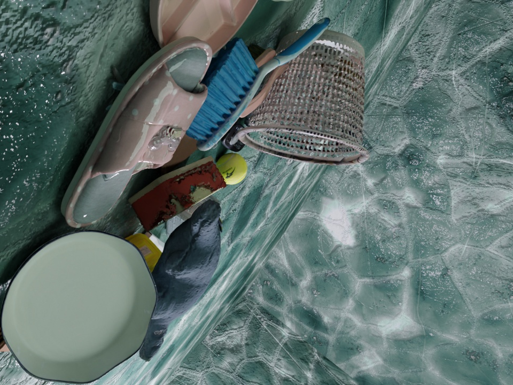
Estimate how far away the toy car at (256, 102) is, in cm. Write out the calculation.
Opposite edges: (271, 78), (243, 119)
Real size ~ 9.6 cm
Apparent size = sqrt((271 - 243)**2 + (119 - 78)**2) = 50 px
Focal length ~ 490 px
Depth = focal length * real size / apparent size = 490 * 9.6 / 50 = 94.1 cm
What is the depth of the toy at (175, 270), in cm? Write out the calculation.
Opposite edges: (213, 199), (146, 361)
Real size ~ 27.6 cm
Apparent size = sqrt((213 - 146)**2 + (361 - 199)**2) = 175 px
Depth = focal length * real size / apparent size = 490 * 27.6 / 175 = 77.3 cm
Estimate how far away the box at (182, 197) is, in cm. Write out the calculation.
Opposite edges: (136, 214), (217, 168)
Real size ~ 15.2 cm
Apparent size = sqrt((217 - 136)**2 + (214 - 168)**2) = 93 px
Depth = focal length * real size / apparent size = 490 * 15.2 / 93 = 80.1 cm
